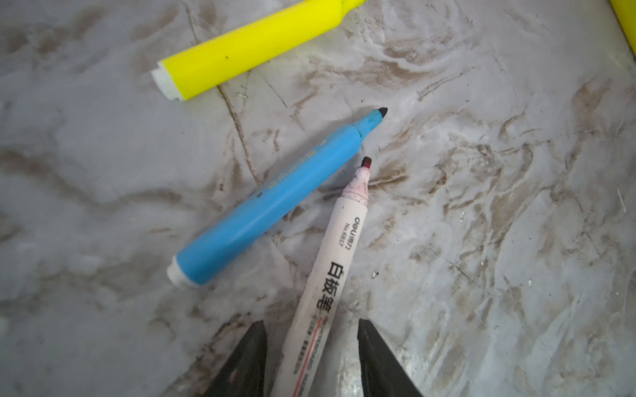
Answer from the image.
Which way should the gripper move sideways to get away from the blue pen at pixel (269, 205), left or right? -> Right
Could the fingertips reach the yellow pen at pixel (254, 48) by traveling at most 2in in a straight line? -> No
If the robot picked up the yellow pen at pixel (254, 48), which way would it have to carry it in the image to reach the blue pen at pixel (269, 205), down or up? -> Down
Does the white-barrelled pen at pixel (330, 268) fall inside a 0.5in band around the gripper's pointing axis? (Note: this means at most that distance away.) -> No
